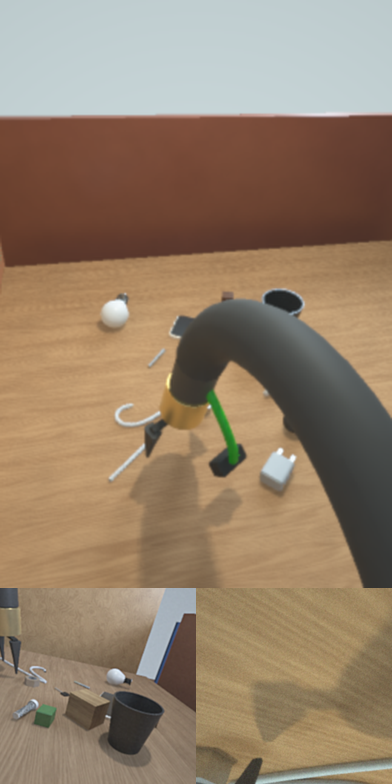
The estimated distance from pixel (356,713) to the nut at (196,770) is 94mm.
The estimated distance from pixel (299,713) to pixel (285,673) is 25mm.
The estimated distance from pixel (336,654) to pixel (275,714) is 45mm.
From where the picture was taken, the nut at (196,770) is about 116mm away.
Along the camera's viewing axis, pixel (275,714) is 96mm out.
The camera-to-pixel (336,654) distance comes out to 68mm.
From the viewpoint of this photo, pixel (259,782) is 144mm away.
